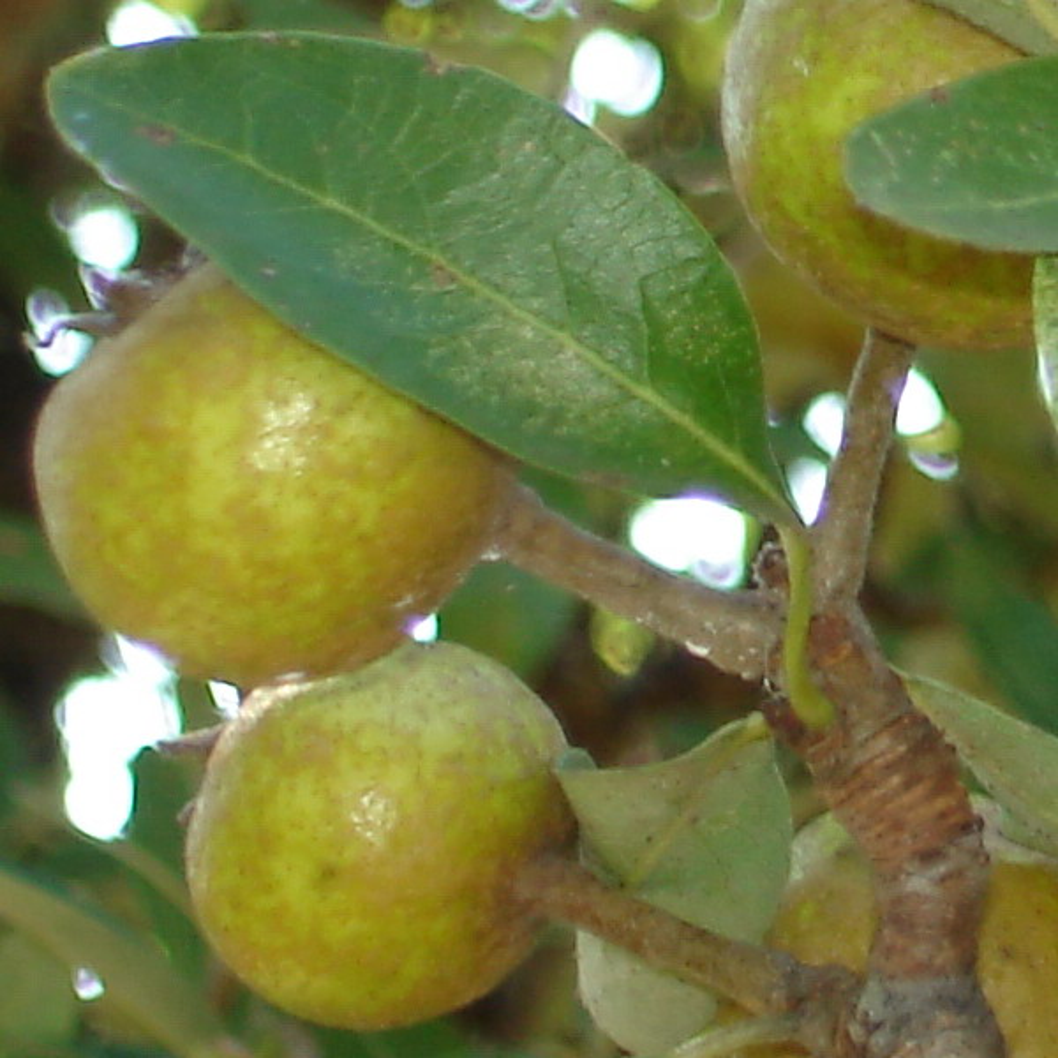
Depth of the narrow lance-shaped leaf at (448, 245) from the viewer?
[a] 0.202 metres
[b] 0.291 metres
[a]
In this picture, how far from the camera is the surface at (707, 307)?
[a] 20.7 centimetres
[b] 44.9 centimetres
[a]
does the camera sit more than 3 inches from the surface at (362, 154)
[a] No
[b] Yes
[b]
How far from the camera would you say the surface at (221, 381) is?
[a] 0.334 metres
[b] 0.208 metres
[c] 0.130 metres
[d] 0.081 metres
[b]
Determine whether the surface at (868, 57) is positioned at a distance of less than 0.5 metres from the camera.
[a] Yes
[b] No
[a]
